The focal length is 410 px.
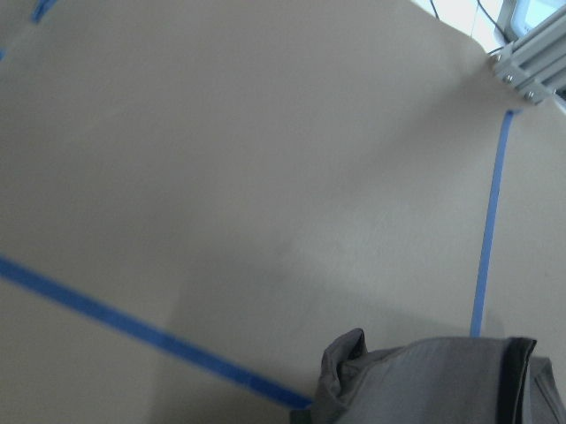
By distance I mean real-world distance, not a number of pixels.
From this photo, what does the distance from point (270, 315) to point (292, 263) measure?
40 millimetres

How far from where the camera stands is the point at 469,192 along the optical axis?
382mm

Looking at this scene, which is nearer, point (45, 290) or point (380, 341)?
point (45, 290)

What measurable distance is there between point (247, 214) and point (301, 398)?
12.7 cm

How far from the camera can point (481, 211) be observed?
0.38m

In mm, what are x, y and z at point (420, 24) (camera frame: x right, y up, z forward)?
(144, 200, 431)

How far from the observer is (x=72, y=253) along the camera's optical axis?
0.792 feet

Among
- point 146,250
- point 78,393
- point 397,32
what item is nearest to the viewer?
point 78,393

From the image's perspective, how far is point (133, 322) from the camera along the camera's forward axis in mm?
242

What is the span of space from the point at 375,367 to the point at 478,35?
613 mm

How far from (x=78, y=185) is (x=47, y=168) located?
0.02m

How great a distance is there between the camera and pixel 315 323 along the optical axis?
0.28 metres

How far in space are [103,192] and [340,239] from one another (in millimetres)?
169

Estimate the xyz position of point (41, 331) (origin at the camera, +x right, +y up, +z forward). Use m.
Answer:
(-0.132, -0.064, 0.224)

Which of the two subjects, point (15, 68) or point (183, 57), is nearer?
point (15, 68)

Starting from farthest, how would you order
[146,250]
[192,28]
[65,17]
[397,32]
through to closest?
[397,32] > [192,28] > [65,17] > [146,250]

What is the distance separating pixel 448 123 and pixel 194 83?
246 millimetres

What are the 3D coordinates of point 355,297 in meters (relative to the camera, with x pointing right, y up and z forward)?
(0.053, -0.061, 0.303)

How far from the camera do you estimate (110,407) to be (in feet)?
0.74

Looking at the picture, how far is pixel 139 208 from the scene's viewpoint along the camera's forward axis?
26.4 cm

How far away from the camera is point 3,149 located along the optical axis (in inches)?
9.64

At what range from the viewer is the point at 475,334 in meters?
0.33

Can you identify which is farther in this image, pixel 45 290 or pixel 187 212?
pixel 187 212
